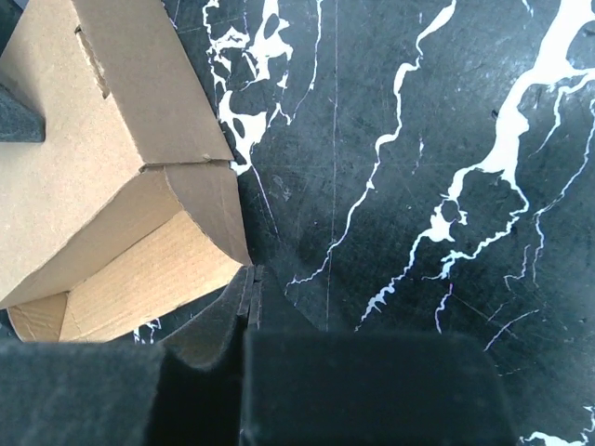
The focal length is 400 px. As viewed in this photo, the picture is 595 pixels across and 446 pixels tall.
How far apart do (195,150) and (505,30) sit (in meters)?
0.114

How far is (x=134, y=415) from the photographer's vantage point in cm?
3.3

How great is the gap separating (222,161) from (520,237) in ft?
0.385

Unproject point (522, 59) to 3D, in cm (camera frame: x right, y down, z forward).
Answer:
(6.6, -4.8, 12.2)

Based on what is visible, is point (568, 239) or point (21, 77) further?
point (21, 77)

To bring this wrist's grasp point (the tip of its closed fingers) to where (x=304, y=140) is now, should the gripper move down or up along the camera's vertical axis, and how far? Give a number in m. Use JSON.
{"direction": "up", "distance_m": 0.052}

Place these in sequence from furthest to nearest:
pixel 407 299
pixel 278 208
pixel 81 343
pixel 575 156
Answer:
pixel 278 208
pixel 407 299
pixel 575 156
pixel 81 343

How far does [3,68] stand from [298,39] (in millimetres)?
138

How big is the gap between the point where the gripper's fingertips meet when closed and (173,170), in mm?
49

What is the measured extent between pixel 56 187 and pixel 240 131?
0.279ft

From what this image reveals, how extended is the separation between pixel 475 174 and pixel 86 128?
0.466 ft

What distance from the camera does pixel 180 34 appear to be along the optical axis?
0.610 feet

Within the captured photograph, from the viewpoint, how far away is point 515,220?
130 millimetres

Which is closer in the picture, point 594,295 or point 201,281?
point 594,295

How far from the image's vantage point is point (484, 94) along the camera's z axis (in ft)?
0.422

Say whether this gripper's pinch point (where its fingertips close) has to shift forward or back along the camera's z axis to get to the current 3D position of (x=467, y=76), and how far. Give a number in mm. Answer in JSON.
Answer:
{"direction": "back", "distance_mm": 18}

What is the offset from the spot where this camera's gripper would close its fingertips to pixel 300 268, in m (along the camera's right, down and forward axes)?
(0.017, 0.000, 0.025)

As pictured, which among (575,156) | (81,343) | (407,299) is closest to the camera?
(81,343)

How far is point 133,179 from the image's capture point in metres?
0.144

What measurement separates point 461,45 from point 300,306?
115mm

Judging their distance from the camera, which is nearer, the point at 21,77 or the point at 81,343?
the point at 81,343

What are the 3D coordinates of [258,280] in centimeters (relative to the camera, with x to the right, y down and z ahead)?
(-1.2, 1.8, 12.5)

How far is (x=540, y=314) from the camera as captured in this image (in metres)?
0.130

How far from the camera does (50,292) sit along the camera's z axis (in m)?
0.247

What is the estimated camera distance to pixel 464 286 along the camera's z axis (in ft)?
0.462

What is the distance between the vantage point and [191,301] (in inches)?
8.17

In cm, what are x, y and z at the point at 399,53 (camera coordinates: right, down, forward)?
(3.4, -5.8, 13.9)
